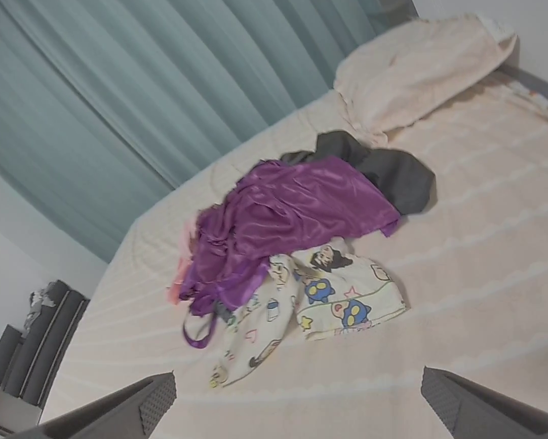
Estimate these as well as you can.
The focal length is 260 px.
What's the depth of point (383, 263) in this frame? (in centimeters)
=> 35.2 cm
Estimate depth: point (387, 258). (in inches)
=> 13.9 in
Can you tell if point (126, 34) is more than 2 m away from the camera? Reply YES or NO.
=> NO
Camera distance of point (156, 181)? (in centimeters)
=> 191.6 cm
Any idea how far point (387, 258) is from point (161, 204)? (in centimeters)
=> 146.6 cm
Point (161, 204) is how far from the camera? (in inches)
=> 60.6 in
